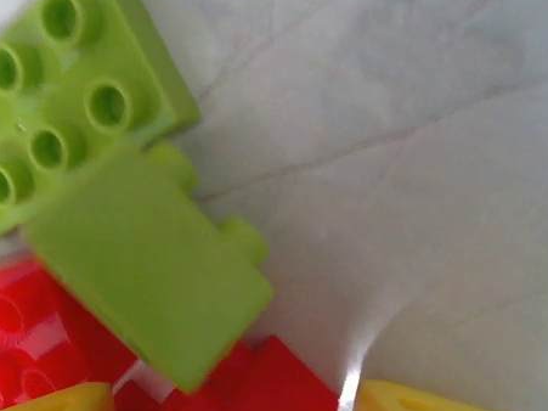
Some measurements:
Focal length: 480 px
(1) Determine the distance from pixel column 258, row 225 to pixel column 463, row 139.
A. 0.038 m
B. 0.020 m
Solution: A
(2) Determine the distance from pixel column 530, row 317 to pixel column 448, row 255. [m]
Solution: 0.016 m.
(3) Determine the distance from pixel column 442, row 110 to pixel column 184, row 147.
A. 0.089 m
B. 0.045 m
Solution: B
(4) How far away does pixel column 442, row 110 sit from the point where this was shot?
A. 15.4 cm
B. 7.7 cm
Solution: B
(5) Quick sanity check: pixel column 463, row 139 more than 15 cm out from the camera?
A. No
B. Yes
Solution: A
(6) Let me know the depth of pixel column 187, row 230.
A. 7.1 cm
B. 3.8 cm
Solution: A
